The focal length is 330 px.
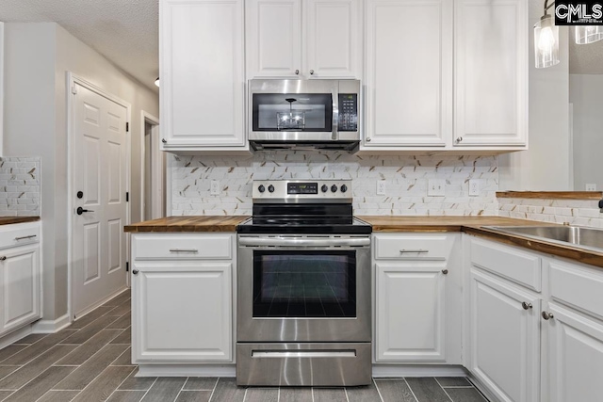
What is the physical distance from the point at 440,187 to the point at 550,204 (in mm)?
662

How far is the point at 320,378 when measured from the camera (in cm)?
181

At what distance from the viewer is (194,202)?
7.96 ft

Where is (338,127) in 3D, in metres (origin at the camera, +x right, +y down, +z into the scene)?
(0.23, -0.45, 2.05)

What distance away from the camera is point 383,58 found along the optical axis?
2.10 meters

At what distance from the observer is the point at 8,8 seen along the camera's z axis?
7.91ft

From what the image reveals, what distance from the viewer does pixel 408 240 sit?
6.06ft

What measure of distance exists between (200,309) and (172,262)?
30 cm

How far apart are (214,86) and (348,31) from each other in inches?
36.0

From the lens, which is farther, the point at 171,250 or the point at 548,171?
the point at 548,171

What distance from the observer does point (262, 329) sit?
1821mm

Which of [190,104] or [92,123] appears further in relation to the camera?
[92,123]

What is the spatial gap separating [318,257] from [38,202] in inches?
90.4

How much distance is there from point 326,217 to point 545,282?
125 cm

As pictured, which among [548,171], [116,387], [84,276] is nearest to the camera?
[116,387]

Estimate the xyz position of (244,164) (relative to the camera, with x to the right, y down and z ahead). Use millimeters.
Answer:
(-415, -267, 2422)

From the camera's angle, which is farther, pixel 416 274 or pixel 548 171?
pixel 548 171

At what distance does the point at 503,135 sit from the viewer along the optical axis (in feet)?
6.93

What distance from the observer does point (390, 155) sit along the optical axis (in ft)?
7.88

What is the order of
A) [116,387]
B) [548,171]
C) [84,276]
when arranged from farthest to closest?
[84,276]
[548,171]
[116,387]

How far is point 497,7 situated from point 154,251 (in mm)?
2540

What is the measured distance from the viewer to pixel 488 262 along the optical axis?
1632 millimetres

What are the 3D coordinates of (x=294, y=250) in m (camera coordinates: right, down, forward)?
(-0.04, 0.27, 1.80)
